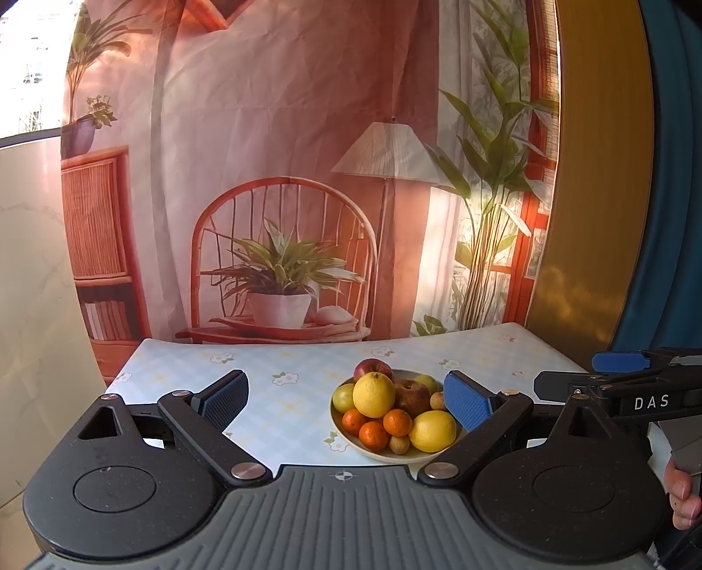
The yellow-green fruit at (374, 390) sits 39.5 cm from the camera.
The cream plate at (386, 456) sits 38.4 cm from the camera.
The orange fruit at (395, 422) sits 38.2 cm from the camera.
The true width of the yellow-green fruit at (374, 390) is 5.3 cm.
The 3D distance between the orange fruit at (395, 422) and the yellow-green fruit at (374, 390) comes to 4.9 cm.
